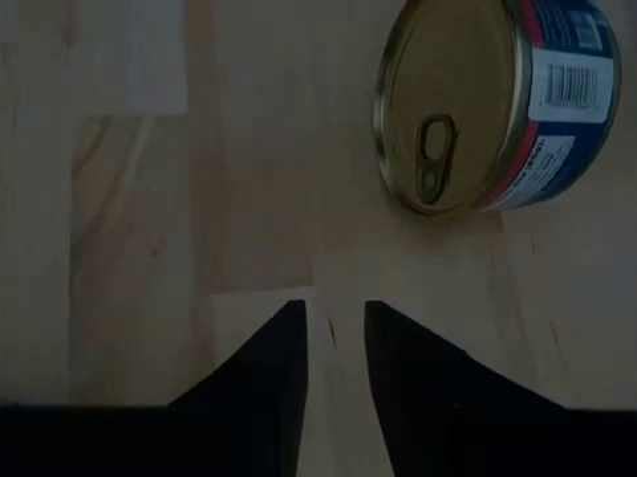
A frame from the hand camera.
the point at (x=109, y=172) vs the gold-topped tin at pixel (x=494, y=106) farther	point at (x=109, y=172)
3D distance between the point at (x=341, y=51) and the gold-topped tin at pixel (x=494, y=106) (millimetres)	100
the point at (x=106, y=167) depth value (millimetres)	170
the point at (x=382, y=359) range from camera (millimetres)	90
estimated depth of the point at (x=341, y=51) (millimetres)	212
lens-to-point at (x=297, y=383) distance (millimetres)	79
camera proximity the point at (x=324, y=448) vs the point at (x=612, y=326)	point at (x=324, y=448)
